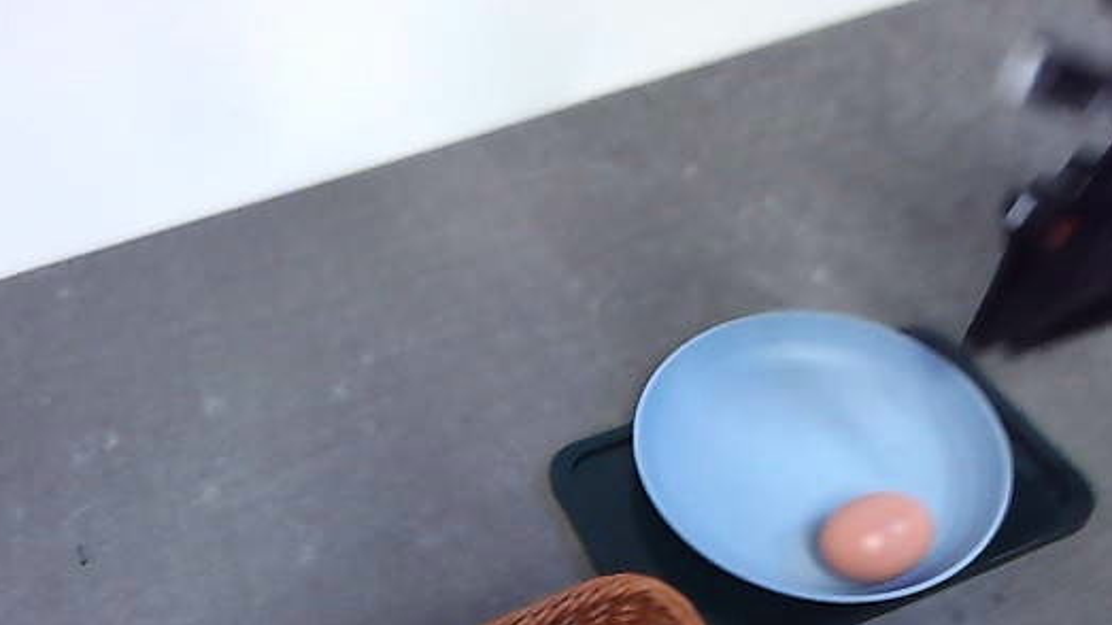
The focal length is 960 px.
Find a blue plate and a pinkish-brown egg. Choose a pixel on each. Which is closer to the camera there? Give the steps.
Blue plate: at (781, 417), depth: about 59.5 cm
Pinkish-brown egg: at (877, 536), depth: about 49.4 cm
Compare the depths: 49.4 < 59.5
Closer: pinkish-brown egg
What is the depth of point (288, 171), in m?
0.778
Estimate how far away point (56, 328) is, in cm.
69.6
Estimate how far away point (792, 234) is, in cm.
71.2
